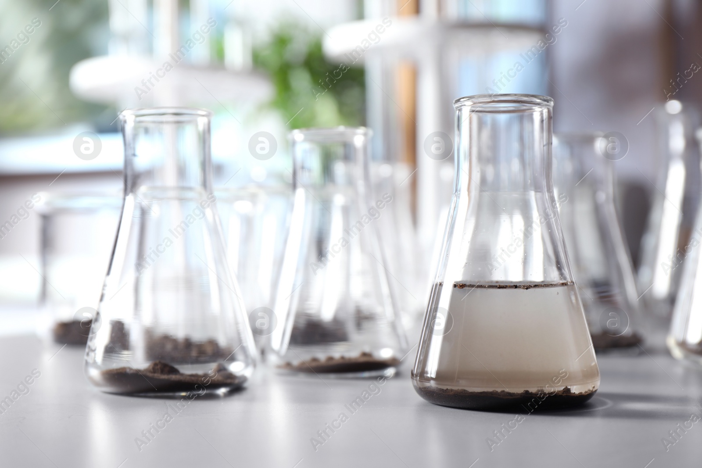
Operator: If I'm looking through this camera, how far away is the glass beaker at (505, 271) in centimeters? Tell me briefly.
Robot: About 47.8 centimetres from the camera.
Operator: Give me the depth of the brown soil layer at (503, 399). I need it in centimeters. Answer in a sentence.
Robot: The camera is 46.4 centimetres from the brown soil layer at (503, 399).
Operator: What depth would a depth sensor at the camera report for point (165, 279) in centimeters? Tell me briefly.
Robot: About 51.6 centimetres from the camera.
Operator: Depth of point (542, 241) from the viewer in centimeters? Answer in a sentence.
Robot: It's 48.5 centimetres away.
